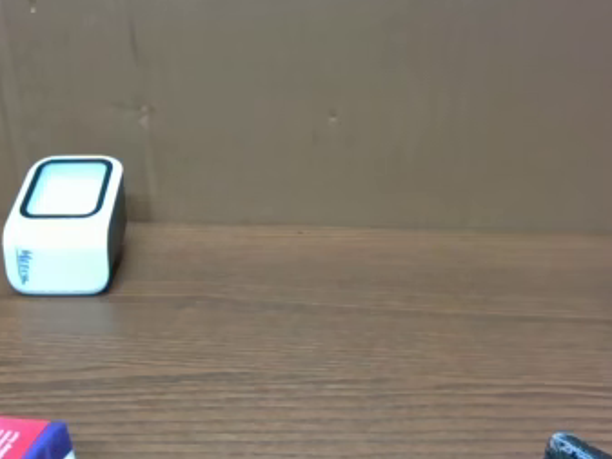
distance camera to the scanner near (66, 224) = 47.5 centimetres
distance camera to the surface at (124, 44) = 56.9 centimetres
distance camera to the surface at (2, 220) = 63.0 centimetres
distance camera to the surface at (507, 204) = 63.1 centimetres
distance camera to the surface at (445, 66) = 57.7 centimetres
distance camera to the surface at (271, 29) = 56.4 centimetres
